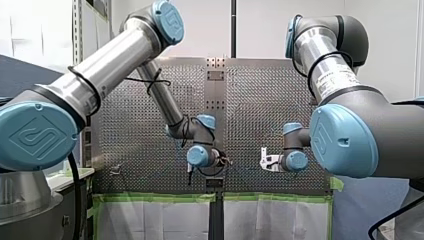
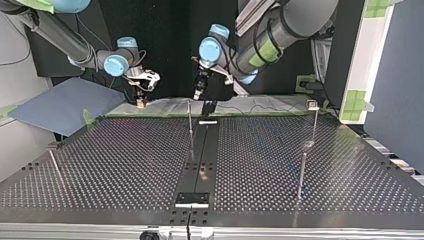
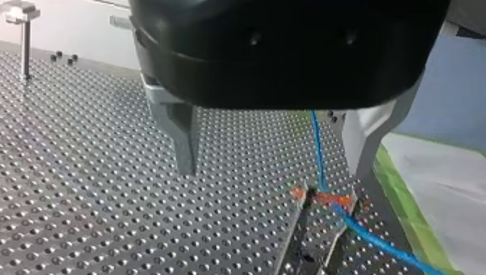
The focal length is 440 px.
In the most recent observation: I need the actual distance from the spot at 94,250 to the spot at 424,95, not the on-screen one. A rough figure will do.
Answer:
91 cm
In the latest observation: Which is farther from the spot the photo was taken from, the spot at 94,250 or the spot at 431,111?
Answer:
the spot at 431,111
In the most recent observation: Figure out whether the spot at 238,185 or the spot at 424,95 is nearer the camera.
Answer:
the spot at 238,185
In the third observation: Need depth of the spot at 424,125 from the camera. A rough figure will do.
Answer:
98 cm
